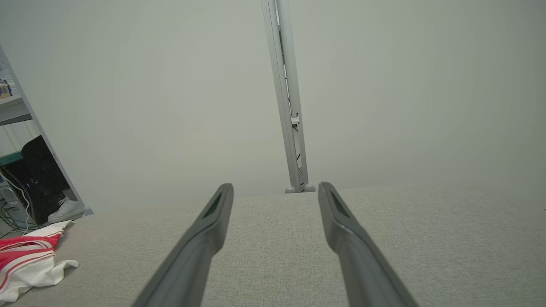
Along the camera's viewing axis, the white shoe at x=66, y=209 is 138.9 cm out.
The depth of the spot at pixel x=259, y=33 is 58.6 cm.
The spot at pixel x=126, y=273 lies at roughly 29.9 cm from the camera.
